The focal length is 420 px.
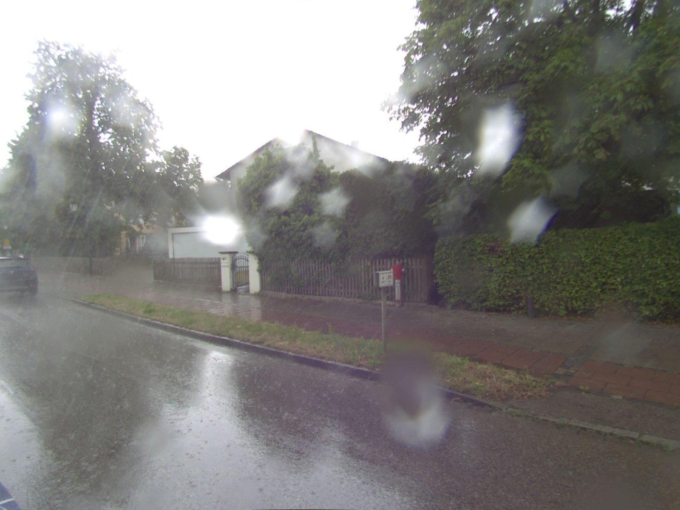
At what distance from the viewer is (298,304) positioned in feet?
37.7

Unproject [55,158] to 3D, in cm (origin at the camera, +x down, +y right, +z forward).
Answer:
(-584, -1767, 2503)

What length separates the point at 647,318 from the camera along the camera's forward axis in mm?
7435

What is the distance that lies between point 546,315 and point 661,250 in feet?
6.78

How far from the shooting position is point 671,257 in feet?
23.2

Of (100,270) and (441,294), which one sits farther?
(100,270)

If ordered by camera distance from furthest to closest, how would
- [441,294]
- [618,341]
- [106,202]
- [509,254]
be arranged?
[106,202] > [441,294] > [509,254] > [618,341]

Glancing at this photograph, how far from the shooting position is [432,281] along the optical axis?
32.6 feet

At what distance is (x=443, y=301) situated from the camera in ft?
31.8

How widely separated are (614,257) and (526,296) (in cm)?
160

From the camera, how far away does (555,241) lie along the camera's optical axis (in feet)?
26.3

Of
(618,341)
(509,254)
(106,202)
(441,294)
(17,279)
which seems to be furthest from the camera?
(106,202)

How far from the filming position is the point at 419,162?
11116 mm

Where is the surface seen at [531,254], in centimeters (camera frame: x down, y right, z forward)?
(-1, 357, 825)

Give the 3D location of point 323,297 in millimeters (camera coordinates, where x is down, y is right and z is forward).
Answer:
(1124, -468, 11562)

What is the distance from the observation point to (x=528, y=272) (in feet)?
27.3

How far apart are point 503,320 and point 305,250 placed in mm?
5565

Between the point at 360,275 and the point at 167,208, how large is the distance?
23341 millimetres

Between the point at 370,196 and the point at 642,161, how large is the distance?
5072mm

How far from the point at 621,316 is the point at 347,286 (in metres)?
5.75

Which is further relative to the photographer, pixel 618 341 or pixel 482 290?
pixel 482 290

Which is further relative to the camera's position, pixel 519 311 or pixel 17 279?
pixel 17 279

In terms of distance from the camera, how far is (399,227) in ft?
32.5
